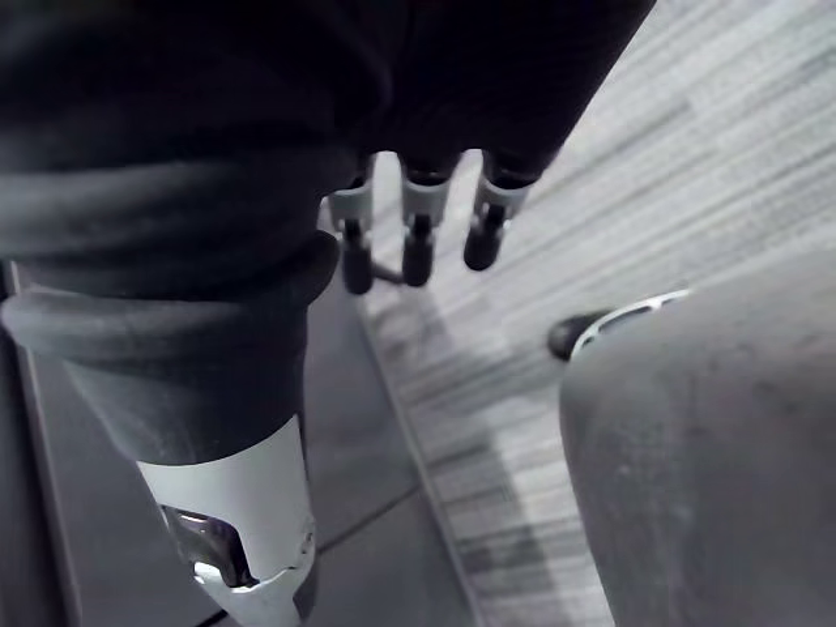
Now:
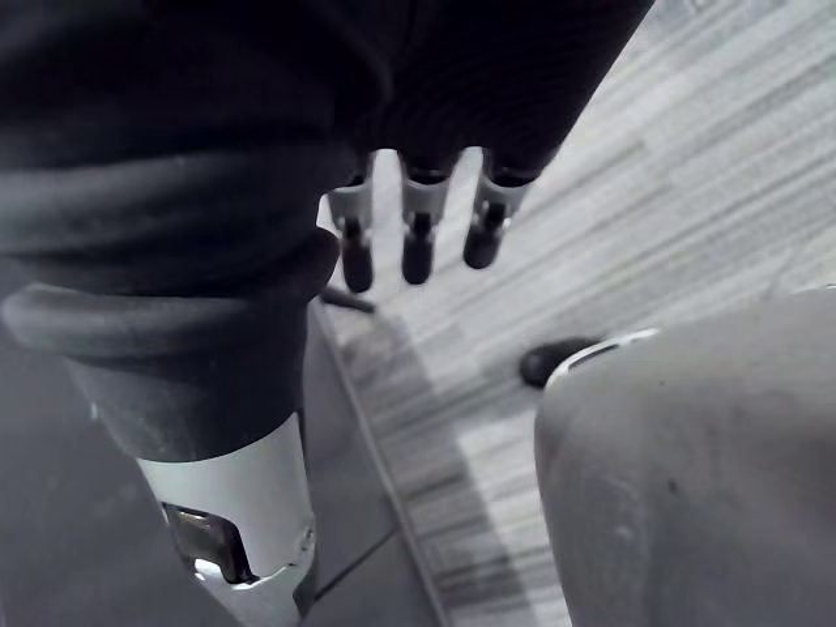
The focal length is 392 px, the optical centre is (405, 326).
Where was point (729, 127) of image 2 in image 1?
[781, 87]
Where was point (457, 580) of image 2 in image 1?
[479, 546]
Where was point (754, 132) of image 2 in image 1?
[808, 93]
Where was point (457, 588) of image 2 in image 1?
[479, 554]
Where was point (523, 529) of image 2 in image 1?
[546, 500]
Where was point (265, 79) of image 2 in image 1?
on the gripper
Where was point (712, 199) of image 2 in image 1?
[761, 163]
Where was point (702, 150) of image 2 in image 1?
[751, 112]
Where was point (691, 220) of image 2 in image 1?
[737, 186]
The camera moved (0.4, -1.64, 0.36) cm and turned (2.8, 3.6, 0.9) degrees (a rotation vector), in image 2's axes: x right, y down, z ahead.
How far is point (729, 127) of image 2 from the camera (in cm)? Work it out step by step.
Match in image 1: (781, 87)
Lens distortion: too large to triangulate
Depth ≈ 48.5 cm
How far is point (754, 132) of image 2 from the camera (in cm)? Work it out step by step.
Match in image 1: (808, 93)
Lens distortion: too large to triangulate
Depth ≈ 47.5 cm
